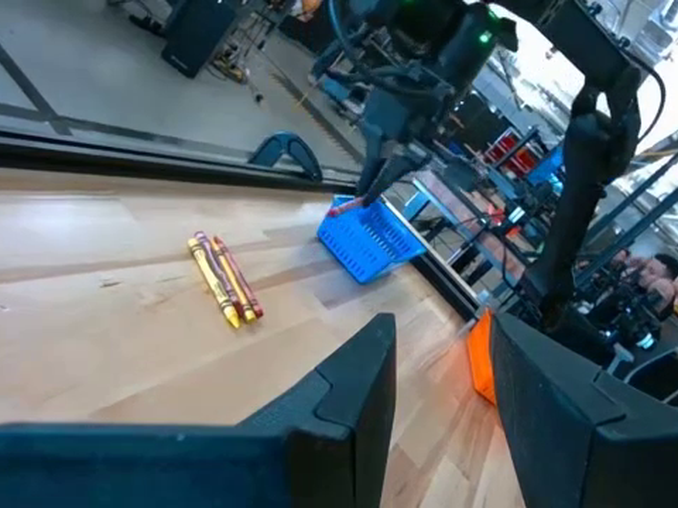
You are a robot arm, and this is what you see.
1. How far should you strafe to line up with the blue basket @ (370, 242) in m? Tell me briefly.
From here, 0.055 m left.
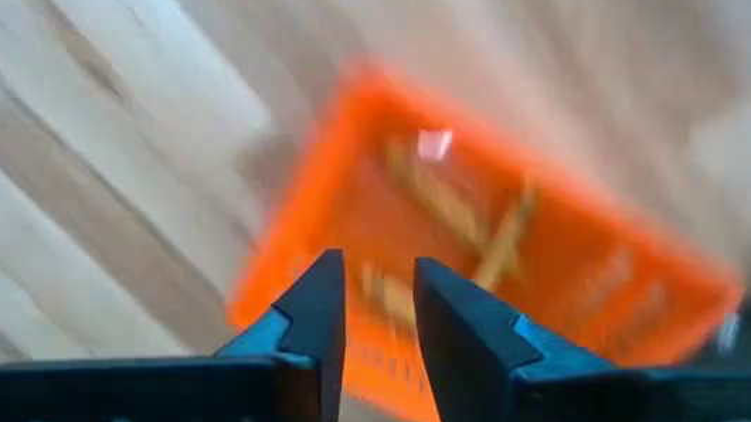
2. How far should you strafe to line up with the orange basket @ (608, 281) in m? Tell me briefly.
From here, 0.106 m right.
